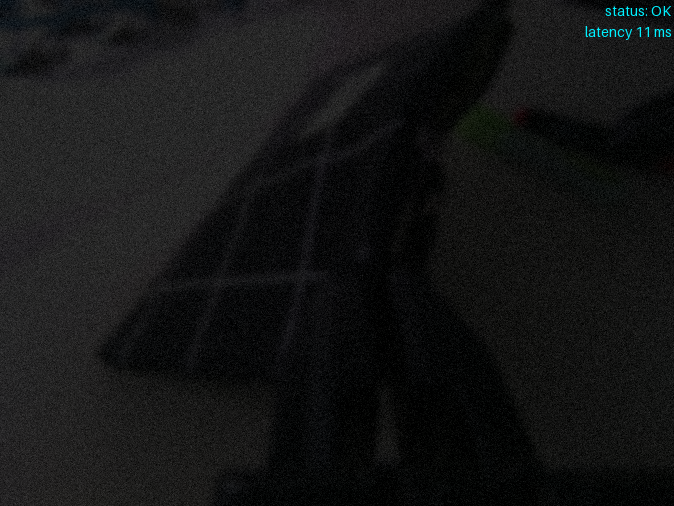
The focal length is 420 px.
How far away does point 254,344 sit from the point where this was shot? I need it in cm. 12.3 cm
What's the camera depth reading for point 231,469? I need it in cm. 13.5 cm
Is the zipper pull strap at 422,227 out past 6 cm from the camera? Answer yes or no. yes
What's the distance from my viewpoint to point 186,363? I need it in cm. 14.0 cm
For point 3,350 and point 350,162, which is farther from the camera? point 3,350
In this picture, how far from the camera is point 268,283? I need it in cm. 13.4 cm
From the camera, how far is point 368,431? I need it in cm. 6.5 cm
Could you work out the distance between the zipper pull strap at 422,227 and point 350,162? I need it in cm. 3.4 cm
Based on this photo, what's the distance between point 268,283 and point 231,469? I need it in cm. 6.3 cm
